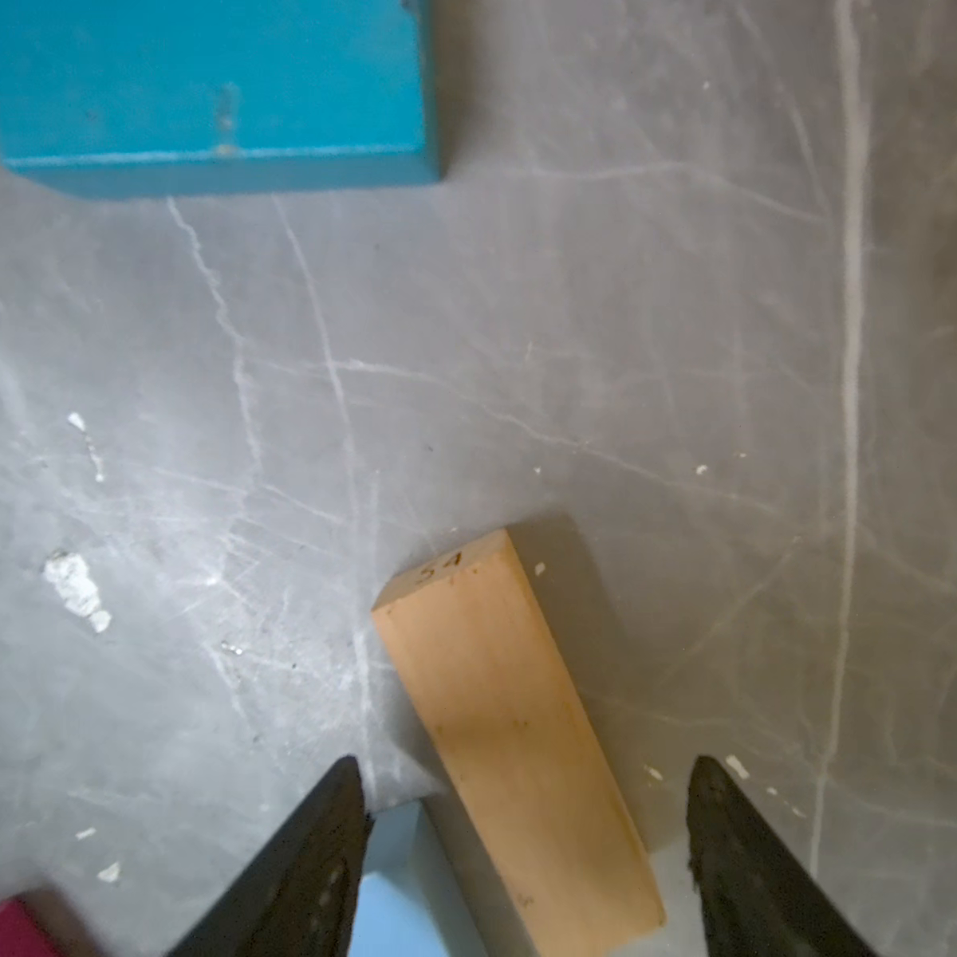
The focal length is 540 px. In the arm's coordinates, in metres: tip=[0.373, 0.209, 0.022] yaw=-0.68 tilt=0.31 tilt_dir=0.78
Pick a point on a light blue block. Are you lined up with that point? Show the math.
Light blue block: pixel (189, 94)
Where the gripper would land: (507, 782)
Offset right in the image ~ -0.045 m
Offset up in the image ~ 0.102 m
Image right, in the arm's axes = (cos(yaw), sin(yaw)) = (cos(-0.68), sin(-0.68)) = (0.778, -0.629)
Image up, in the arm's axes = (-sin(yaw), cos(yaw)) = (0.629, 0.778)
Move = offset right * image right + offset up * image up = -0.045 * (0.778, -0.629) + 0.102 * (0.629, 0.778) = (0.029, 0.108) m
New position = tip + move = (0.373, 0.209) + (0.029, 0.108) = (0.402, 0.317) m
Length of the move = sqrt(0.029**2 + 0.108**2) = 0.112 m
Lined up (within 0.02 m)? 0.112 >= 0.02, so no
